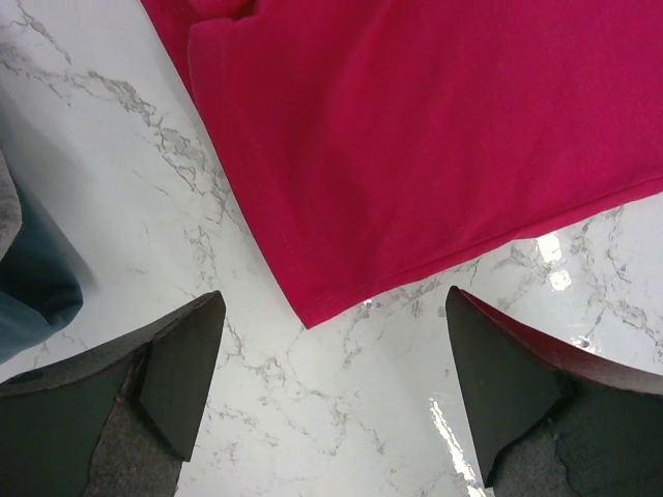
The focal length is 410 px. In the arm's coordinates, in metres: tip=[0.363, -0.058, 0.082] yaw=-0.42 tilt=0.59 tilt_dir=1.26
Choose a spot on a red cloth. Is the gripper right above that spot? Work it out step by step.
Red cloth: at (397, 137)
Where the gripper would land: (343, 248)
Error right in the picture ≈ 0.026 m
Error up in the picture ≈ 0.057 m
Picture right, in the arm's axes = (cos(yaw), sin(yaw)) = (cos(-0.42), sin(-0.42)) = (0.913, -0.408)
Picture up, in the arm's axes = (-sin(yaw), cos(yaw)) = (0.408, 0.913)
Move = error right · picture right + error up · picture up = 0.026 · (0.913, -0.408) + 0.057 · (0.408, 0.913) = (0.047, 0.041) m
Target = tip + move = (0.363, -0.058) + (0.047, 0.041) = (0.410, -0.017) m
Length of the move = √(0.047² + 0.041²) = 0.062 m
Lined up (within 0.02 m)? 0.062 ≥ 0.02, so no
